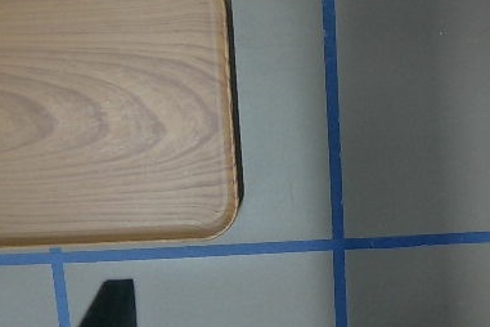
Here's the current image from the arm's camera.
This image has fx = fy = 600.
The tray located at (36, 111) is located 39 centimeters from the end effector's fingertips.
